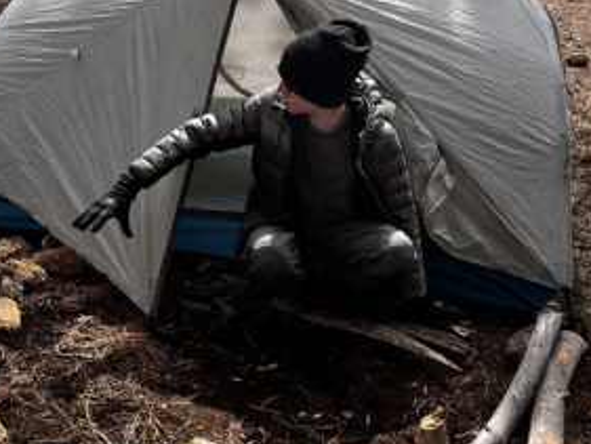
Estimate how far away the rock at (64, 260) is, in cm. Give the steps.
Edge pixels: (33, 260), (94, 269)
Real size ≈ 28.7 cm
Size in pixels = sqrt((94 - 33)^2 + (269 - 260)^2) = 62 px
Focal length ≈ 880 px
Distance = focal length * real size / size in pixels = 880 * 28.7 / 62 = 407.4 cm
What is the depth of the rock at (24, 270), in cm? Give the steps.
Edge pixels: (5, 260), (44, 281)
Real size ≈ 19.8 cm
Size in pixels = sqrt((44 - 5)^2 + (281 - 260)^2) = 44 px
Distance = focal length * real size / size in pixels = 880 * 19.8 / 44 = 396.0 cm
